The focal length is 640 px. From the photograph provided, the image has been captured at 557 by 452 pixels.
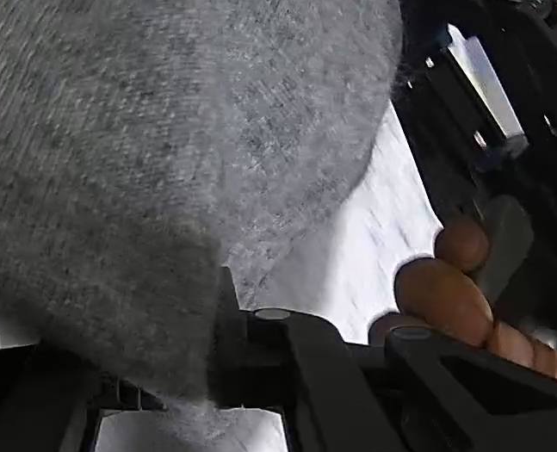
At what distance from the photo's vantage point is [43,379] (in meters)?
0.082

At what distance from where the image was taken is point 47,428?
71mm

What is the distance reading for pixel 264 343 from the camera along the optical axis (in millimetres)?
108

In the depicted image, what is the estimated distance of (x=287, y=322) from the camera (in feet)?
0.355

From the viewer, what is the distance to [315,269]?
419 millimetres

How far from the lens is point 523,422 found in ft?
0.240
